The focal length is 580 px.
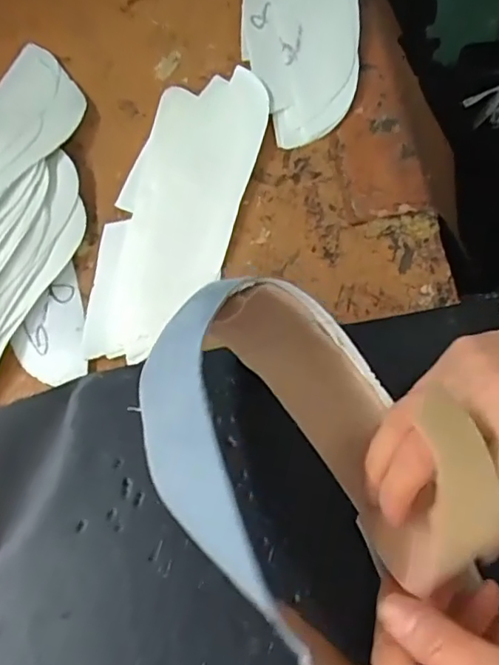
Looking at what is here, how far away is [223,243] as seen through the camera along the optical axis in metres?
0.390

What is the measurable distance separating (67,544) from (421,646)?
186 millimetres

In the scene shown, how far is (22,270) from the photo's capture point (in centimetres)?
39.0

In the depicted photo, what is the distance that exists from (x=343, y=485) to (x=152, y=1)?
422mm

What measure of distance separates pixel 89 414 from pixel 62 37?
12.40 inches

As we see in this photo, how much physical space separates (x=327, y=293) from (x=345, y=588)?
17.5cm

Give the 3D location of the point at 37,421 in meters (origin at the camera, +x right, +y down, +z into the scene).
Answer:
(-0.121, 0.051, 0.350)

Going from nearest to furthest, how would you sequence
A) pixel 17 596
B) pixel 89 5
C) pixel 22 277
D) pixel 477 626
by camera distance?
pixel 477 626 < pixel 17 596 < pixel 22 277 < pixel 89 5

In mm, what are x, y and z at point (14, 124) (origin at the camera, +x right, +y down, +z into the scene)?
(-164, -148, 426)

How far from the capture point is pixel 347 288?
371mm

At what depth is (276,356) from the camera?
0.320 meters

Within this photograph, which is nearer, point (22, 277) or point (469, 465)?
point (469, 465)

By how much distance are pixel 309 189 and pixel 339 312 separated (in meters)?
0.093

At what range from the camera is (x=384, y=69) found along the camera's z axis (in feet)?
1.396

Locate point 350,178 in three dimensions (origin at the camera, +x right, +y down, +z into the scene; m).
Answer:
(0.071, -0.108, 0.400)

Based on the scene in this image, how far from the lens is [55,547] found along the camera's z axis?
316 millimetres

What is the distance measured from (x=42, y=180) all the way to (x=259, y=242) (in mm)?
153

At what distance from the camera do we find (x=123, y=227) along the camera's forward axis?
0.408 m

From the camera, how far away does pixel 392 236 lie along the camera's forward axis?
37.8 centimetres

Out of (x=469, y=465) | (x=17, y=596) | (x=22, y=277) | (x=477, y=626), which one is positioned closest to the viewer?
(x=469, y=465)

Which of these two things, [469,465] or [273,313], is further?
[273,313]

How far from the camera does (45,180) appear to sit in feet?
1.338
